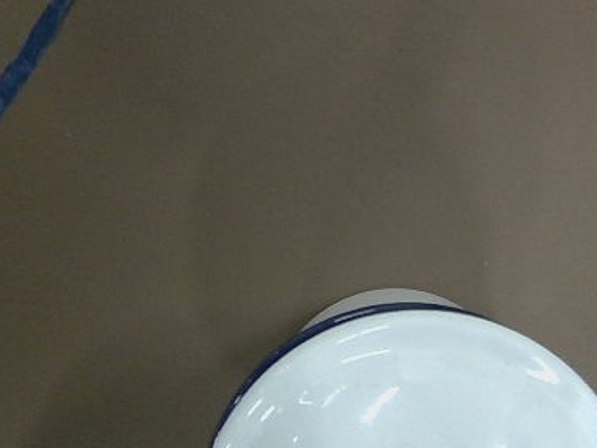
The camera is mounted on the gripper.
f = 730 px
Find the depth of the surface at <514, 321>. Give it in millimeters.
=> 287 mm
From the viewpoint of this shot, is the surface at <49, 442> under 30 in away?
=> yes
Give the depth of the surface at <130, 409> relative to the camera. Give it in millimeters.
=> 302 mm
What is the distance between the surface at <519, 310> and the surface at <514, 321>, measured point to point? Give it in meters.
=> 0.005 m
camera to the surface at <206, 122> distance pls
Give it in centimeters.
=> 29.6 cm
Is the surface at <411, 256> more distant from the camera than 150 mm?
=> yes
